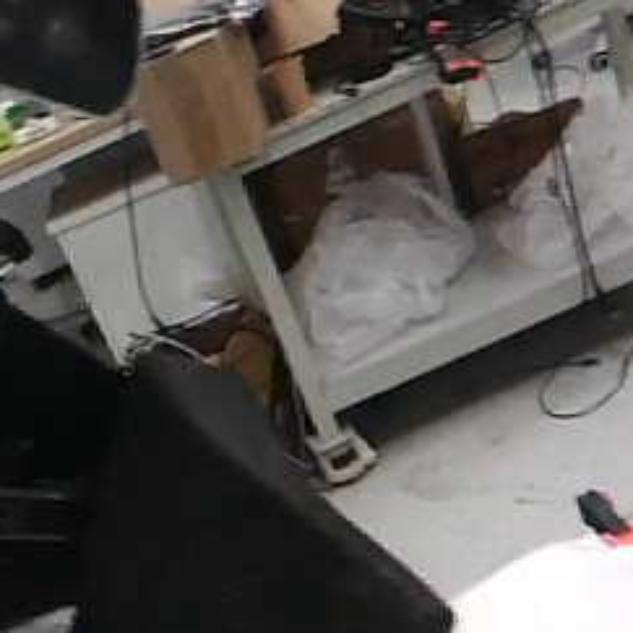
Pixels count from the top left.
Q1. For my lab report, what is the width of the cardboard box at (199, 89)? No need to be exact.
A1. Around 0.2 m, I'd say.

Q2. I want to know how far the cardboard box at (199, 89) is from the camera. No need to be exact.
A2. I'd say 2.2 m.

